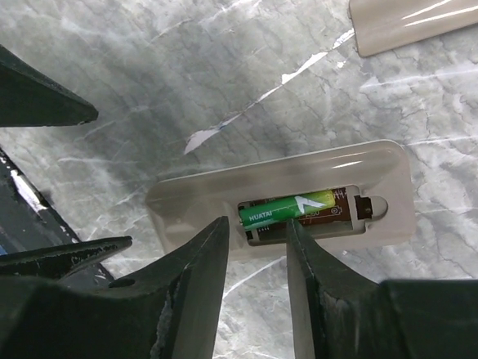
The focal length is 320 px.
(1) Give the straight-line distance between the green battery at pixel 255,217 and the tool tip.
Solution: 0.6 centimetres
